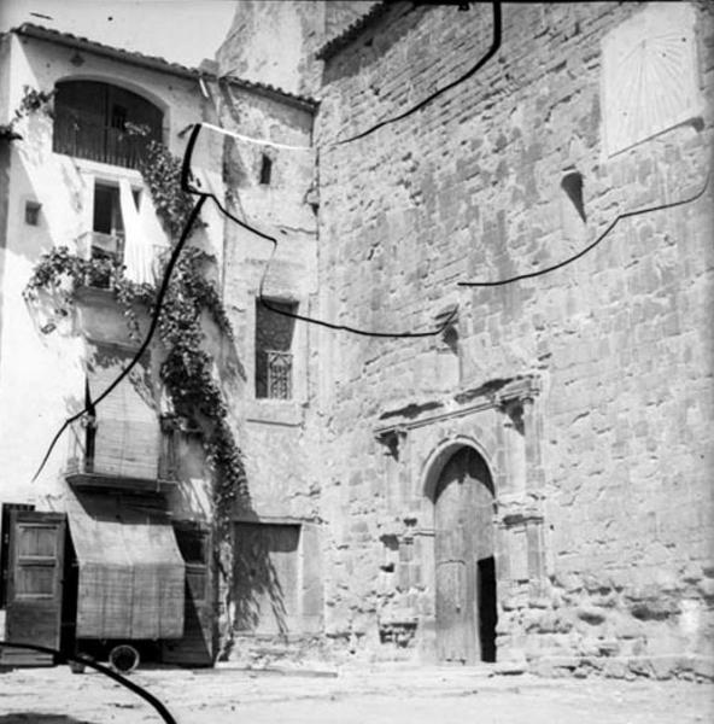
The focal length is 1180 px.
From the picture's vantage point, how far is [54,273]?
15.0 m

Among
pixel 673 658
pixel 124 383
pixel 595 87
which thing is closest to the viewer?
pixel 673 658

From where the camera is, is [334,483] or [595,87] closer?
[595,87]

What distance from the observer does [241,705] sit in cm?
869

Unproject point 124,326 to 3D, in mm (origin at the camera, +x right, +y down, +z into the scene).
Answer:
(-3060, -469, 15539)

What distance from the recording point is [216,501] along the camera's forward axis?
15.8m

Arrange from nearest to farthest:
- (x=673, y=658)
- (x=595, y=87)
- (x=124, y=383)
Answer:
(x=673, y=658), (x=595, y=87), (x=124, y=383)

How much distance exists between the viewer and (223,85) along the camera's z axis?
56.4ft

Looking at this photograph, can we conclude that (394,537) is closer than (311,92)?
Yes

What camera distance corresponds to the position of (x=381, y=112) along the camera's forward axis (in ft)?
53.2

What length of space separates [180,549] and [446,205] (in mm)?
5595

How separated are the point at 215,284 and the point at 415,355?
3.26m

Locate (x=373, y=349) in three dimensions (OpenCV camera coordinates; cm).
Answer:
(22, -17, 1580)

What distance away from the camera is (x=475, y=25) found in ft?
47.6

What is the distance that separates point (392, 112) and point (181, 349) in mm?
4277

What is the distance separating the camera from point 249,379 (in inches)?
644

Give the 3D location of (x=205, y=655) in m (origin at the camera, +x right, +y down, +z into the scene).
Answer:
(-1.94, 3.76, 15.09)

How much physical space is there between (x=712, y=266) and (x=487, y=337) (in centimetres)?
330

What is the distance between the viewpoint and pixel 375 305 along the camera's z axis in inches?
619

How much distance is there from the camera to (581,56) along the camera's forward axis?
1283cm

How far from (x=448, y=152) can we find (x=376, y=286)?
2.09 metres

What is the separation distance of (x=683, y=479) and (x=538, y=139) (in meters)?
4.43

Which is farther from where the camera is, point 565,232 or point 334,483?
point 334,483
